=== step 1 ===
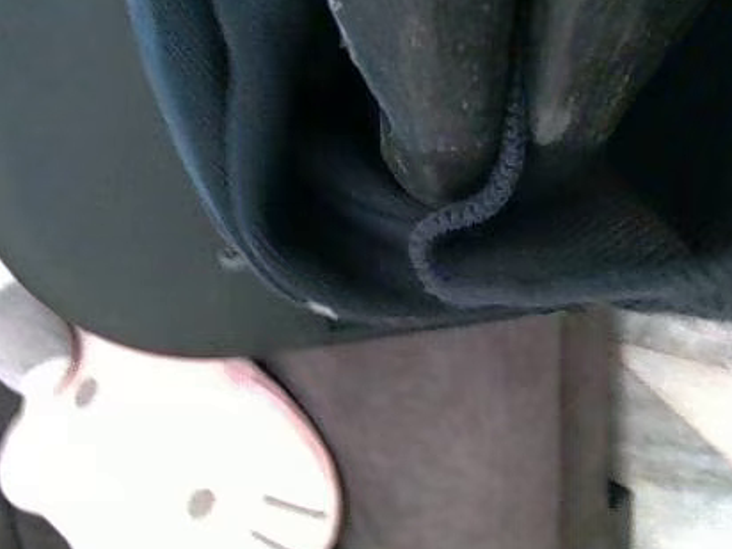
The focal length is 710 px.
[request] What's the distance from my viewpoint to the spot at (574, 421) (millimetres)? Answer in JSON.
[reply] {"answer_mm": 824}
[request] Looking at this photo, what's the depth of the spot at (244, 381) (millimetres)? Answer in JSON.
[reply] {"answer_mm": 759}
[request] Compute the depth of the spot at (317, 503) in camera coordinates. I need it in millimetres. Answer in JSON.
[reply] {"answer_mm": 737}
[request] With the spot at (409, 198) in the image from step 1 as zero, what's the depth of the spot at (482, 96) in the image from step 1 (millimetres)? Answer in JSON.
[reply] {"answer_mm": -20}
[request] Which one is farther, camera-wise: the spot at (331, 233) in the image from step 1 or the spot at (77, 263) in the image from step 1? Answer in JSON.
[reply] {"answer": "spot at (77, 263) in the image from step 1"}
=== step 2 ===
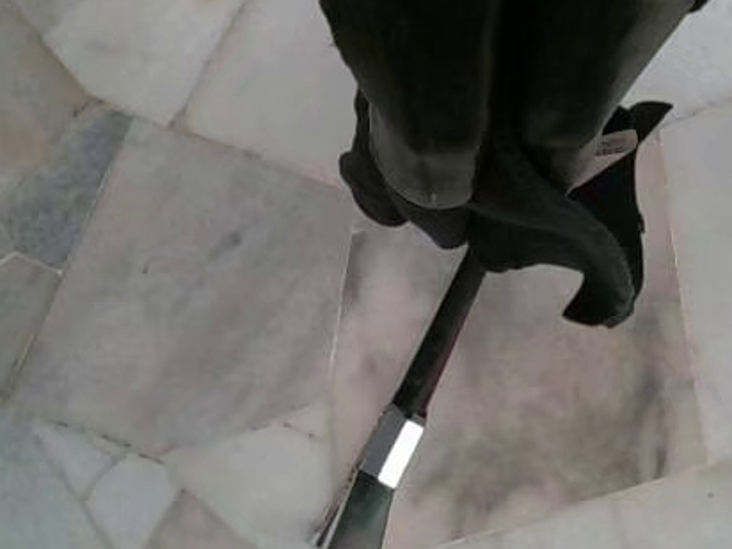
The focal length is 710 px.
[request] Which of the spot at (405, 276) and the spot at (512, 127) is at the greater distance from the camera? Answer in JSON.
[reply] {"answer": "spot at (405, 276)"}
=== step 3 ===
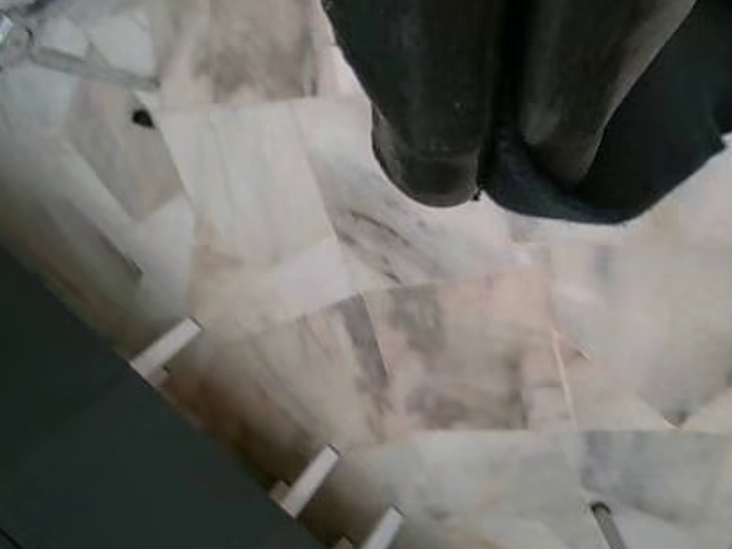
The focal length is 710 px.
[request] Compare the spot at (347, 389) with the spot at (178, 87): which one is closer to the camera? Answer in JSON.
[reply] {"answer": "spot at (178, 87)"}
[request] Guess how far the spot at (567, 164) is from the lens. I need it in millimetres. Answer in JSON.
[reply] {"answer_mm": 75}
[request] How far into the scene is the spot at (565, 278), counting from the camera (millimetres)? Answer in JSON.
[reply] {"answer_mm": 949}
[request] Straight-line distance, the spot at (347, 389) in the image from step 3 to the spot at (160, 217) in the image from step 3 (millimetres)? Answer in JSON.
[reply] {"answer_mm": 466}
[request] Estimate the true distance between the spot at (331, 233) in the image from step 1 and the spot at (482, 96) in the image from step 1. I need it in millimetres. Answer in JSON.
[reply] {"answer_mm": 34}
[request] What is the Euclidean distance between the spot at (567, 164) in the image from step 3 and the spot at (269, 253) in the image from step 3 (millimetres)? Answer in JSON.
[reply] {"answer_mm": 1179}
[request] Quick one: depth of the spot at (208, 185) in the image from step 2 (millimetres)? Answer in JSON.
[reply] {"answer_mm": 645}
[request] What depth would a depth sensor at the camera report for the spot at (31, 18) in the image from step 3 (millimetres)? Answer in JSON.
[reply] {"answer_mm": 823}
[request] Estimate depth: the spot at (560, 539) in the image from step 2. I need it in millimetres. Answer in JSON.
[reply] {"answer_mm": 623}
